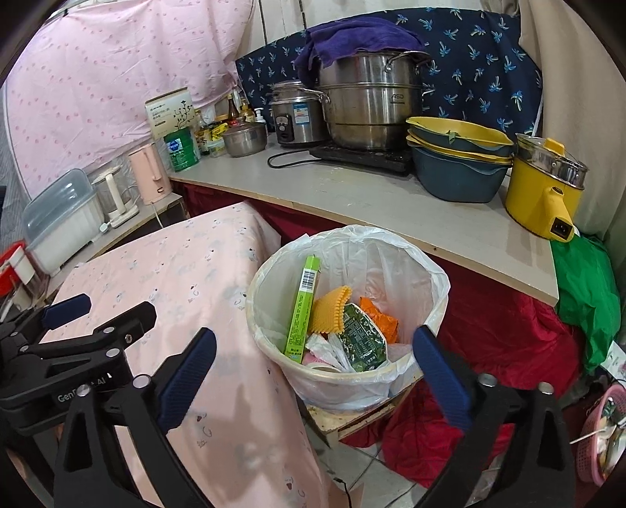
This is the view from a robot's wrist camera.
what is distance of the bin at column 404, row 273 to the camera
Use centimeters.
~35.3cm
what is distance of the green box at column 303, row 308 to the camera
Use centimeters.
~34.9cm
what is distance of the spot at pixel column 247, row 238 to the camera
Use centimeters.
~44.6cm
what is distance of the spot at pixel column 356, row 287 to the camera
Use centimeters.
~43.2cm
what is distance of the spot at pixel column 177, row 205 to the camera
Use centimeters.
~81.4cm
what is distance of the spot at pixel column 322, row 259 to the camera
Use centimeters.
~41.0cm
